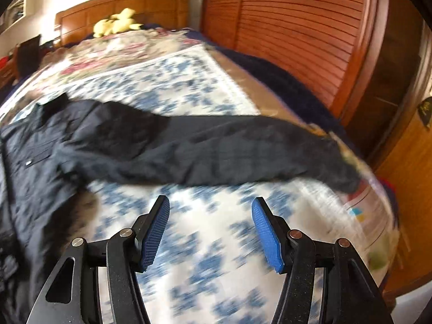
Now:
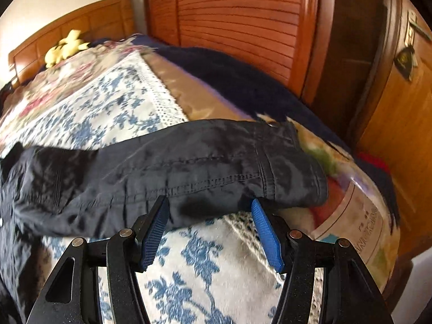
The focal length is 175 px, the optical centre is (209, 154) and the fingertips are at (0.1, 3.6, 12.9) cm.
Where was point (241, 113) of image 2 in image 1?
[299, 120]
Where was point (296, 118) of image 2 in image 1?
[337, 133]
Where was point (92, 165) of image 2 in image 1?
[165, 129]
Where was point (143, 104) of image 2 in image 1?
[216, 92]
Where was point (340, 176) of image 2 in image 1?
[362, 177]
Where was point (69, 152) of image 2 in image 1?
[140, 112]
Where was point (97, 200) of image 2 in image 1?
[180, 154]
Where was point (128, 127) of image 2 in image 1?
[202, 106]
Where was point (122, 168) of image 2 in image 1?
[204, 135]
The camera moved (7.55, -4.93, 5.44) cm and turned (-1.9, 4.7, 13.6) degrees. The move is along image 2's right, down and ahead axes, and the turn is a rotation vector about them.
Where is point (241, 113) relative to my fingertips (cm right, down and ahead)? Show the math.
Match in image 1: (299, 120)
Lens distortion: too large to triangulate
Depth ≈ 24.2 cm
Right of the camera ≈ 4.6 cm
Down from the camera ≈ -5.8 cm
Offset = (right, down, depth) - fingertips = (4.6, -5.8, 24.2) - (0.1, 3.6, 12.9) = (4.5, -9.4, 11.3) cm
Between the fingers? no
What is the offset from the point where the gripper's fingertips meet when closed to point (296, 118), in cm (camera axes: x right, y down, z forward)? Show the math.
Match in image 1: (337, 133)
Lens distortion: too large to triangulate
Depth ≈ 23.6 cm
Right of the camera ≈ 13.2 cm
Down from the camera ≈ -5.3 cm
Offset = (right, down, depth) - fingertips = (13.2, -5.3, 23.6) - (0.1, 3.6, 12.9) = (13.1, -8.9, 10.7) cm
Between the fingers? no
